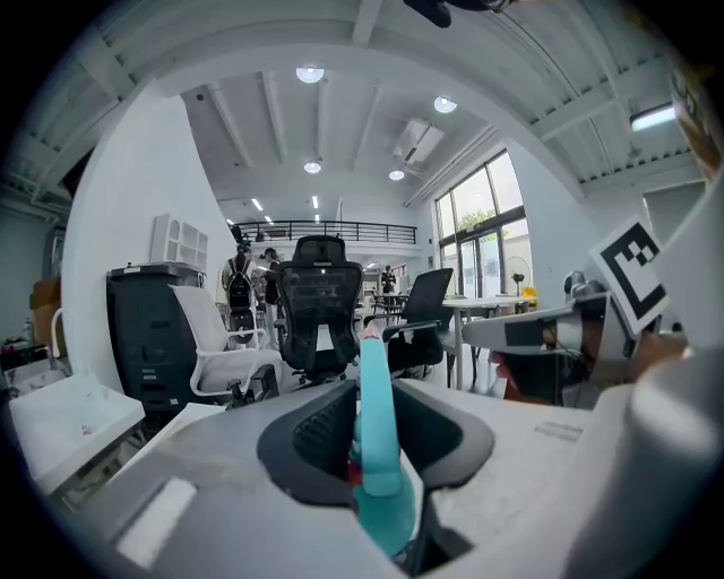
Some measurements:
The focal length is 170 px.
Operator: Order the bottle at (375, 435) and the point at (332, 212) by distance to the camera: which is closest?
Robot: the bottle at (375, 435)
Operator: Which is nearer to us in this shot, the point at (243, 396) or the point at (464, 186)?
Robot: the point at (243, 396)
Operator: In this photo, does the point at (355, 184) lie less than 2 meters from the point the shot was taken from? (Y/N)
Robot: N
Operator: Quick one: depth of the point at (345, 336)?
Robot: 1.08 meters
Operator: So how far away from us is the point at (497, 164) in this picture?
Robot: 2.97 meters
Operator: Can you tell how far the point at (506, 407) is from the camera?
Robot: 0.05 meters
